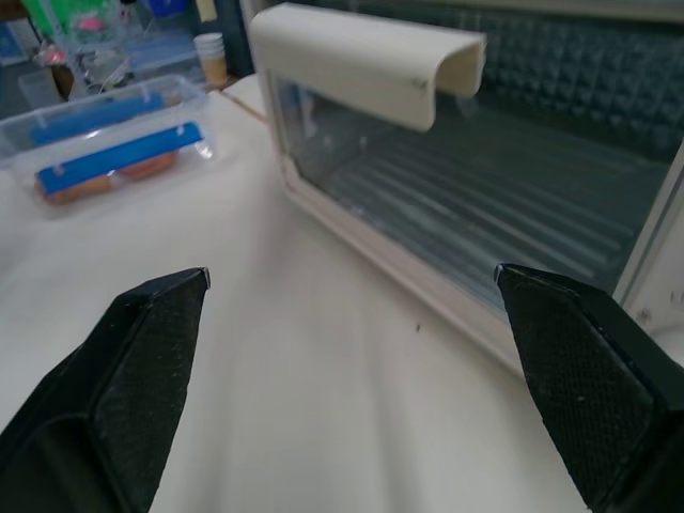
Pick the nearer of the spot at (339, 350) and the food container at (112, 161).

spot at (339, 350)

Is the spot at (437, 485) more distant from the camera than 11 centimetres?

yes

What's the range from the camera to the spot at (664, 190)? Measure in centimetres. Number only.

12.9

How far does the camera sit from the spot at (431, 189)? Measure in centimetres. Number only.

34.2

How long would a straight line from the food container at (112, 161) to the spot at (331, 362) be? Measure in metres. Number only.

0.298

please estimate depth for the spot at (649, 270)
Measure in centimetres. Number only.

14.2

